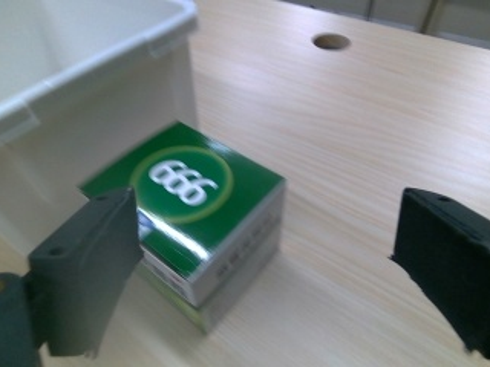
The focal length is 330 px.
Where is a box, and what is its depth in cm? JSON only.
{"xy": [209, 194], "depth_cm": 17.1}
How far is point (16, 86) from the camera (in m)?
0.339
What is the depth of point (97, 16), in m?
0.277
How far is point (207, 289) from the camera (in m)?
0.161
